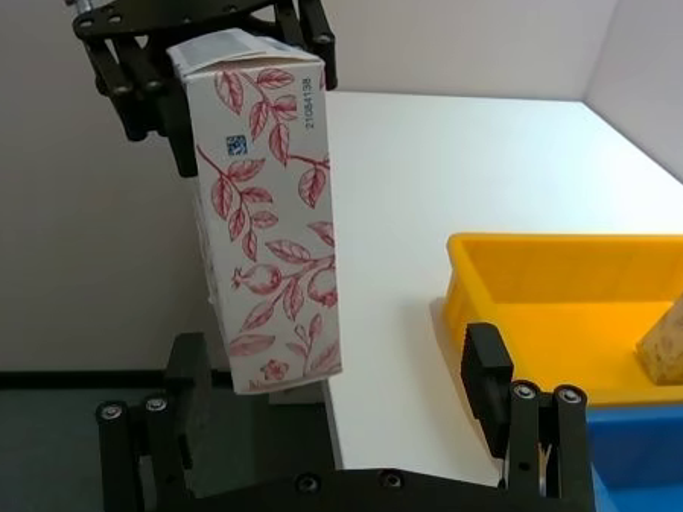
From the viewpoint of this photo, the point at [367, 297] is fifty-five centimetres away.
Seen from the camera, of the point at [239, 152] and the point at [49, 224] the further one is the point at [49, 224].
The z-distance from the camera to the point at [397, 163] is seventy-seven centimetres.
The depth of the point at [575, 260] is fifty-one centimetres.
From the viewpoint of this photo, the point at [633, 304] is fifty-four centimetres away.
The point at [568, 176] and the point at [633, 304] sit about twenty-eight centimetres from each other.
